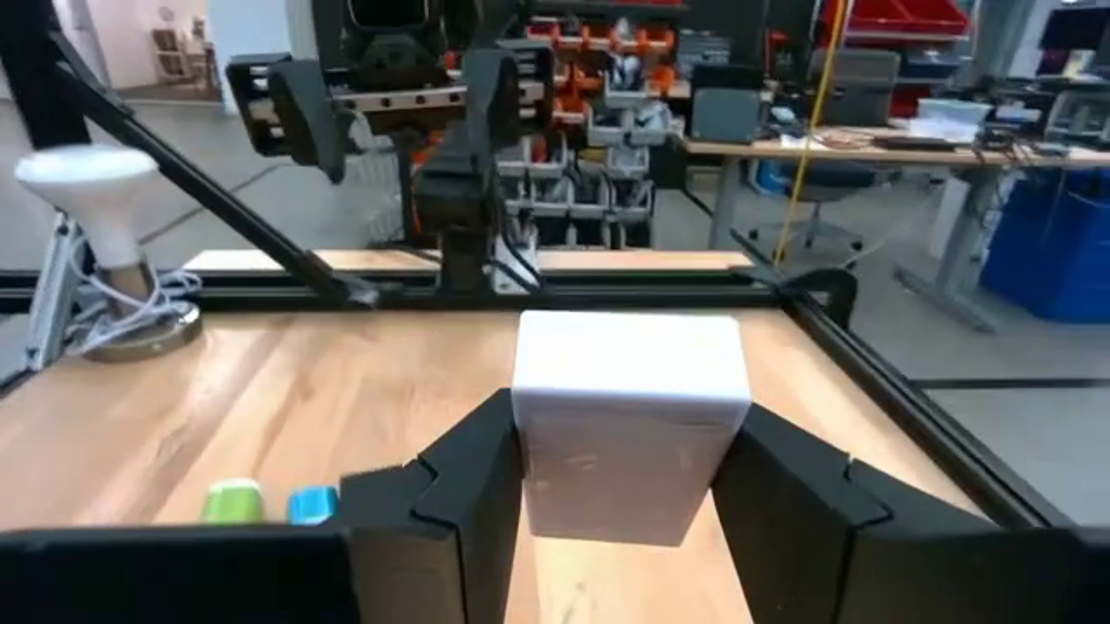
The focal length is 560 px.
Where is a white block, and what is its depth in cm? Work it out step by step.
Position in the image: (630, 380)
Opposite edges: (518, 425), (735, 432)
Size in pixels = √((735 - 518)² + (432 - 425)²) = 217 px
True size ≈ 3.3 cm
Depth = focal length · true size / size in pixels = 560 · 3.3 / 217 = 8.5 cm
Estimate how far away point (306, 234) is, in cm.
283.1
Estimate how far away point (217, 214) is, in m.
0.541
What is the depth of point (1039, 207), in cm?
253.4
